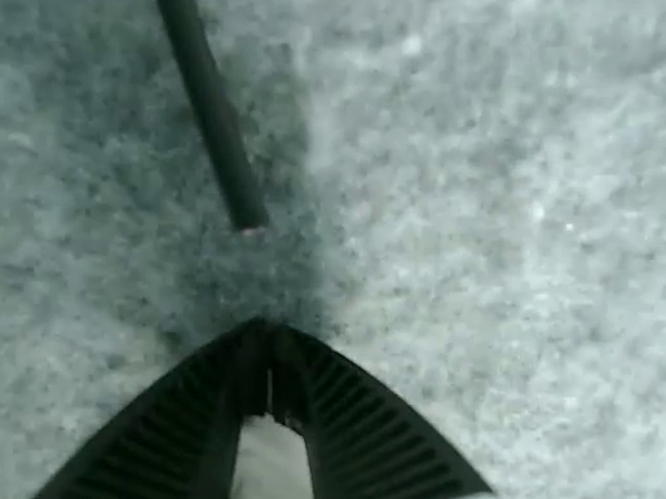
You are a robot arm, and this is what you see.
Input: Am I right that the spot at pixel <375, 497> is closer to the camera than the spot at pixel <653, 157>, or not?
a) Yes b) No
Output: a
Input: I wonder if the spot at pixel <313, 122> is further away from the camera than the spot at pixel <475, 419>.
a) Yes b) No
Output: b
Input: delta depth the spot at pixel <521, 307> vs the spot at pixel <242, 197>?
a) 6.0 cm b) 2.9 cm
Output: b
